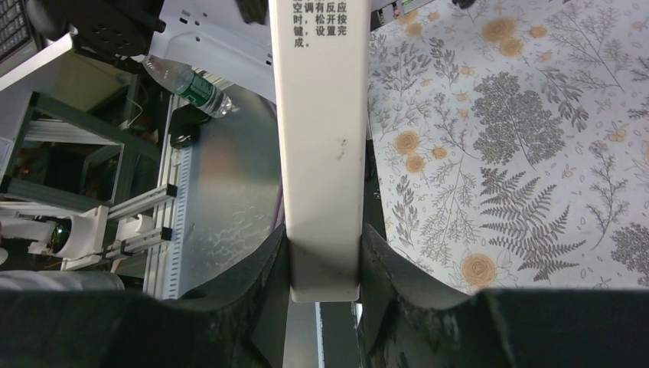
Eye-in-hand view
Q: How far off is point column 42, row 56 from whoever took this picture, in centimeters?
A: 58.3 cm
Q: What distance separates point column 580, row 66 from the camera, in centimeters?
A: 43.0 cm
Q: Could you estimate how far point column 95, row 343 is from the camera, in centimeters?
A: 3.1 cm
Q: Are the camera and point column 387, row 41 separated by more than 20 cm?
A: yes
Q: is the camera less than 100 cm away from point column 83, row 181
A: no
